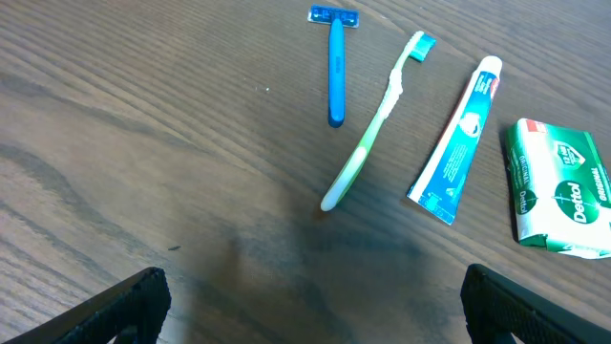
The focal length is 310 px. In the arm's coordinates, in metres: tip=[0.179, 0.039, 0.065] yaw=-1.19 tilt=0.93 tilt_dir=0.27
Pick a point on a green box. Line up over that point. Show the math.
Green box: at (557, 168)
Where the gripper would land: (282, 301)
Error right in the picture ≈ 0.166 m
Error up in the picture ≈ 0.079 m
Picture right, in the arm's axes = (cos(yaw), sin(yaw)) = (cos(-1.19), sin(-1.19)) = (0.372, -0.928)
Picture up, in the arm's axes = (-sin(yaw), cos(yaw)) = (0.928, 0.372)
Move = error right * picture right + error up * picture up = 0.166 * (0.372, -0.928) + 0.079 * (0.928, 0.372) = (0.135, -0.125) m
New position = tip + move = (0.179, 0.039) + (0.135, -0.125) = (0.314, -0.086) m
Distance to move = sqrt(0.135^2 + (-0.125)^2) = 0.184 m
Lined up already (within 0.02 m)? 0.184 >= 0.02, so no
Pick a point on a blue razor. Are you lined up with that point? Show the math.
Blue razor: at (338, 17)
Where the gripper would land: (282, 301)
Error right in the picture ≈ 0.034 m
Error up in the picture ≈ 0.217 m
Picture right, in the arm's axes = (cos(yaw), sin(yaw)) = (cos(-1.19), sin(-1.19)) = (0.372, -0.928)
Picture up, in the arm's axes = (-sin(yaw), cos(yaw)) = (0.928, 0.372)
Move = error right * picture right + error up * picture up = 0.034 * (0.372, -0.928) + 0.217 * (0.928, 0.372) = (0.214, 0.049) m
New position = tip + move = (0.179, 0.039) + (0.214, 0.049) = (0.393, 0.088) m
Distance to move = sqrt(0.214^2 + 0.049^2) = 0.220 m
Lined up (within 0.02 m)? 0.220 >= 0.02, so no
